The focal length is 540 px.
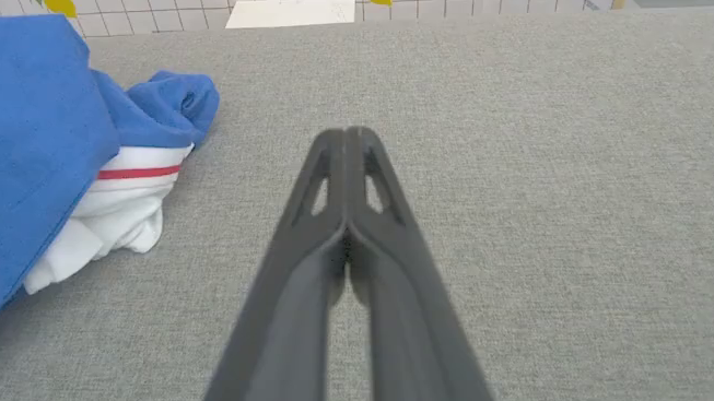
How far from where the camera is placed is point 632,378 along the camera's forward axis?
220 mm

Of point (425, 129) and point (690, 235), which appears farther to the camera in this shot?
point (425, 129)

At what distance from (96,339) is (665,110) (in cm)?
32.9

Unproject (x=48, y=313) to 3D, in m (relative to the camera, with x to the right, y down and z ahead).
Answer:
(-0.142, 0.052, 0.248)

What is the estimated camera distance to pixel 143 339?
0.785ft

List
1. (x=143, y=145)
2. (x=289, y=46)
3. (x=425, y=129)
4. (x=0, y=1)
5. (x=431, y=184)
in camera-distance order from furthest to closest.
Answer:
(x=0, y=1) → (x=289, y=46) → (x=425, y=129) → (x=431, y=184) → (x=143, y=145)

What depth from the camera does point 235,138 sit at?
0.322 metres

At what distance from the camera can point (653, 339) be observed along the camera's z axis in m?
0.229

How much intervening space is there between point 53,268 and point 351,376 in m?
0.132

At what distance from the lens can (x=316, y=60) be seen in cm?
38.2

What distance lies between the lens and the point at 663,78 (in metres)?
0.343

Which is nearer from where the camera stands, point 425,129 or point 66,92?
point 66,92

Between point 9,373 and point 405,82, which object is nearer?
point 9,373

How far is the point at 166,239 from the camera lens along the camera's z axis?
0.273m

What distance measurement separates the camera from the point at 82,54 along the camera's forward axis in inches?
9.20

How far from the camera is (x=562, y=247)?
25.9cm

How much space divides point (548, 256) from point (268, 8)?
773 millimetres

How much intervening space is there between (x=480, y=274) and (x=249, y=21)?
74.9 cm

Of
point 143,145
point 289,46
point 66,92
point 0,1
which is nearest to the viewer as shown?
point 66,92

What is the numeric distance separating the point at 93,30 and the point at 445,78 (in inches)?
33.73

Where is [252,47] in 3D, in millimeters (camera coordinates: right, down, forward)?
(-82, -121, 403)

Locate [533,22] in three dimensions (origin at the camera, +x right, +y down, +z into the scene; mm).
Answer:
(141, -143, 416)

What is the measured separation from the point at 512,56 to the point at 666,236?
168mm
